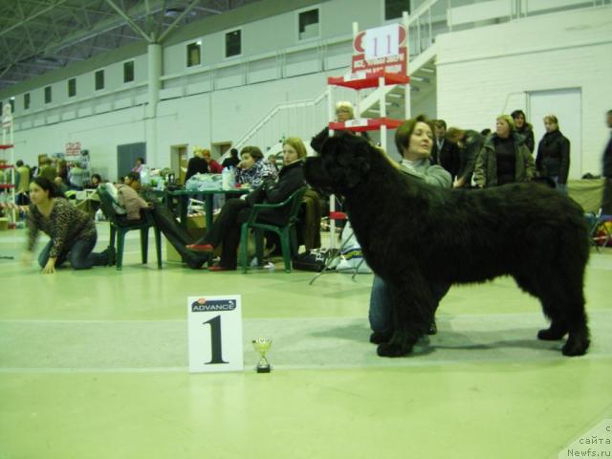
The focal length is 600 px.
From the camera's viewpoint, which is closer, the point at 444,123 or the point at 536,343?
the point at 536,343

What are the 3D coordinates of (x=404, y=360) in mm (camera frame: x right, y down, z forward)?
(492, 660, 2996)

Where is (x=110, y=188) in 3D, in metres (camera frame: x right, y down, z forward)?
(-2.13, -0.44, 6.50)

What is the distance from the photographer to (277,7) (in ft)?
57.0

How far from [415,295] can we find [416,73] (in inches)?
385

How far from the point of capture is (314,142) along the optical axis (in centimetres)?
320

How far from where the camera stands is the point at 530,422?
216cm

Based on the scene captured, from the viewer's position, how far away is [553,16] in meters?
9.69

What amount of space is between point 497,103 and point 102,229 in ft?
28.0

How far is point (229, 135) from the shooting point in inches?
729

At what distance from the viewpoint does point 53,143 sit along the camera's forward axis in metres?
27.5

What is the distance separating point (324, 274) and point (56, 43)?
72.6 feet

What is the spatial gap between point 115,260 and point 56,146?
22476 mm

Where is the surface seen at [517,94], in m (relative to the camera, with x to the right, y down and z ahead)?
(3.64, -2.33, 10.26)

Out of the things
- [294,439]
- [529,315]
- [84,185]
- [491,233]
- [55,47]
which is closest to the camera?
[294,439]

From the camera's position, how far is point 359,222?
3084 millimetres

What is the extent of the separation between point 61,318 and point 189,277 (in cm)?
191

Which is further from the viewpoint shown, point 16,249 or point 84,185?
point 84,185

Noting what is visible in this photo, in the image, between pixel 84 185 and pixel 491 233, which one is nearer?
pixel 491 233

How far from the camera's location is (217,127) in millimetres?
18891

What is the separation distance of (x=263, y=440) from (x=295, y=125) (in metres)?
13.1

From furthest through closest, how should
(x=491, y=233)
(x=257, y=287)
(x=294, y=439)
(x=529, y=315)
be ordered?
1. (x=257, y=287)
2. (x=529, y=315)
3. (x=491, y=233)
4. (x=294, y=439)

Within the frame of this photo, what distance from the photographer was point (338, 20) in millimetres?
15734
